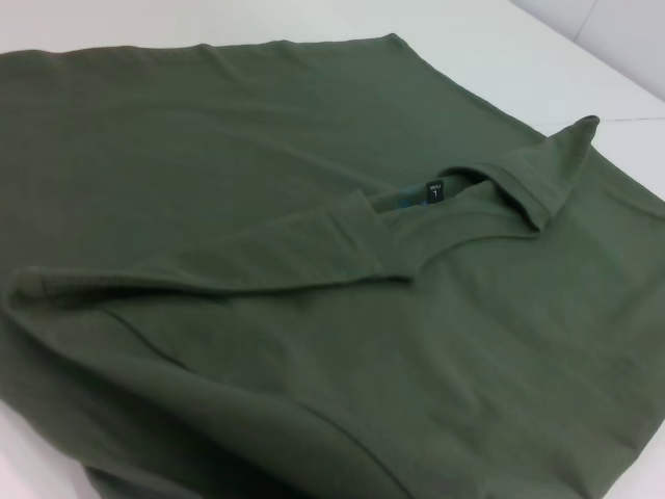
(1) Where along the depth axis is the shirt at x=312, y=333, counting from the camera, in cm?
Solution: 30cm.
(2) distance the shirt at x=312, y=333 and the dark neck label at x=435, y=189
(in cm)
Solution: 19cm.
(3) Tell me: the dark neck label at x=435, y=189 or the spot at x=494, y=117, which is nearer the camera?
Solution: The dark neck label at x=435, y=189.
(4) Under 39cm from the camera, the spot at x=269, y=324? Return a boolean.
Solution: True
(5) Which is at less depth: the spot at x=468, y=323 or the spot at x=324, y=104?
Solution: The spot at x=468, y=323.
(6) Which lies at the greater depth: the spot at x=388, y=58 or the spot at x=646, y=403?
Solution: The spot at x=388, y=58.
